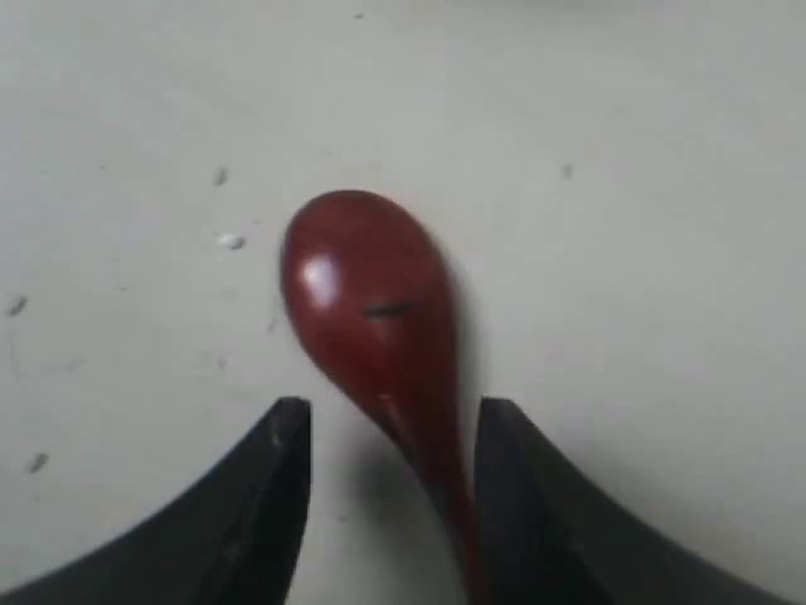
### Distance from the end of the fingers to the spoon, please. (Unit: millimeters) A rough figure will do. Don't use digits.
Thirty-three millimetres

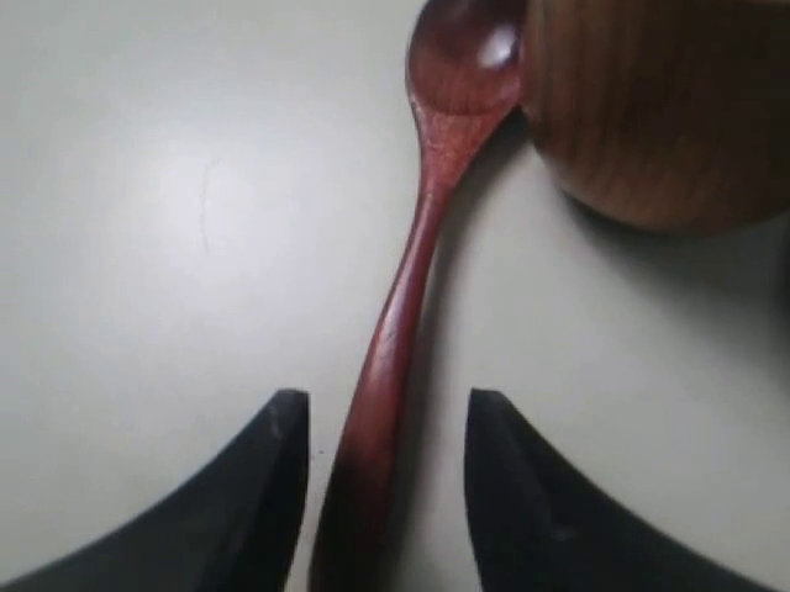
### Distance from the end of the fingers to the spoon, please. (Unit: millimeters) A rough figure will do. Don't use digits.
One hundred nine millimetres

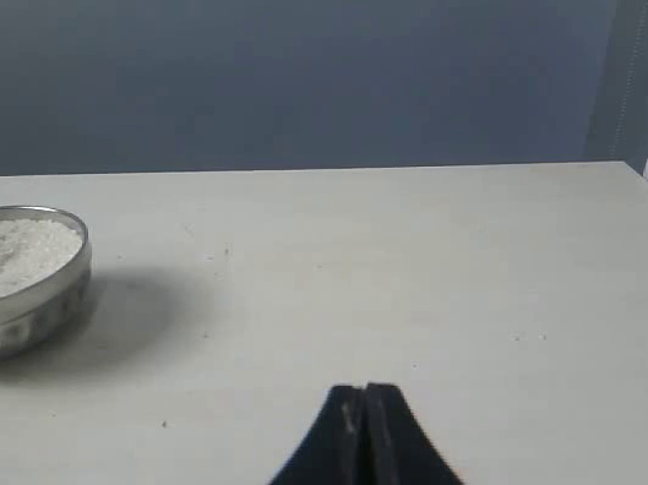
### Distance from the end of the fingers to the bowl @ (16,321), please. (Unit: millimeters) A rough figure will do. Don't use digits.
Three hundred twenty-five millimetres

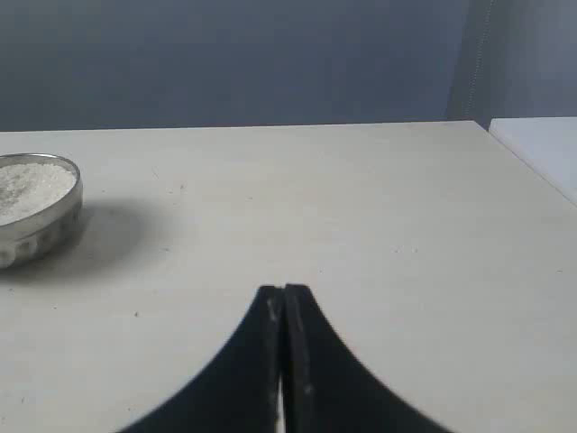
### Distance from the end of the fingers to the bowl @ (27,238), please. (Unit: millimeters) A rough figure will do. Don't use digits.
Three hundred twenty-five millimetres

